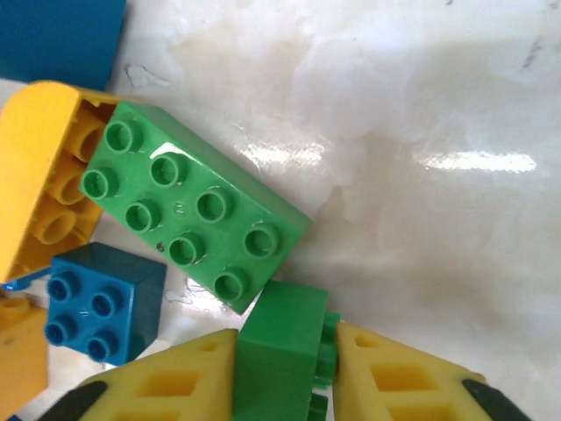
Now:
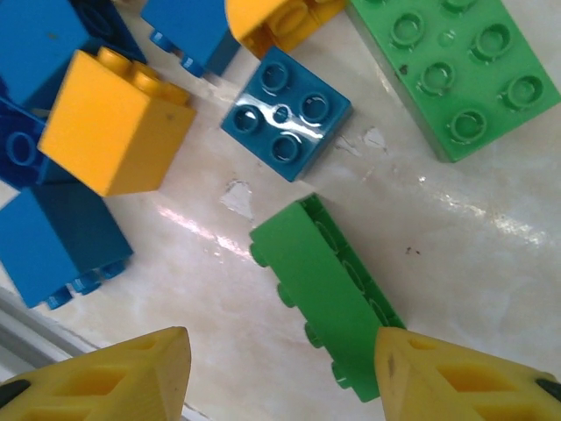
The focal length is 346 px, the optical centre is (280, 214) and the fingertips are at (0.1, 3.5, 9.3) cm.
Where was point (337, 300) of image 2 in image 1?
out of view
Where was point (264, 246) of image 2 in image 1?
out of view
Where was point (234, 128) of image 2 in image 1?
[54, 343]
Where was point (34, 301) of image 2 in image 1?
out of view
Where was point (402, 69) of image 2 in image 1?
[159, 247]
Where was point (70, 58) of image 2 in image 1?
out of view
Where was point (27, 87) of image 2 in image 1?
out of view
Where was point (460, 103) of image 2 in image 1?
[218, 263]
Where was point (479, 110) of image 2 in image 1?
[229, 271]
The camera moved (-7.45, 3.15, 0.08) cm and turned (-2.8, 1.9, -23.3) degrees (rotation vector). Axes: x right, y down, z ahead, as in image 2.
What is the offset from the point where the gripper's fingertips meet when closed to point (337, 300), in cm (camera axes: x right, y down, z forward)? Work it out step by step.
Same point in image 1: out of view, so can't triangulate
Depth ≈ 10.2 cm
Right of the camera = (x − centre x) × depth / focal length = (337 − 280) × 10.2 / 346 = 1.7 cm
Down from the camera = (y − centre y) × depth / focal length = (300 − 214) × 10.2 / 346 = 2.5 cm
From the fingertips = (right, down, depth) − fingertips = (1.7, 2.5, 10.2) − (0.1, 3.5, 9.3) = (1.6, -1.0, 0.9) cm
If I closed now, would that point be between the fingertips? maybe
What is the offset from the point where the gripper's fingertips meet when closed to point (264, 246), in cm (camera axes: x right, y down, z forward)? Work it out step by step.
Same point in image 1: out of view, so can't triangulate
Depth ≈ 10.6 cm
Right of the camera = (x − centre x) × depth / focal length = (264 − 280) × 10.6 / 346 = -0.5 cm
Down from the camera = (y − centre y) × depth / focal length = (246 − 214) × 10.6 / 346 = 1.0 cm
From the fingertips = (right, down, depth) − fingertips = (-0.5, 1.0, 10.6) − (0.1, 3.5, 9.3) = (-0.6, -2.5, 1.3) cm
If I closed now, would that point be between the fingertips? no
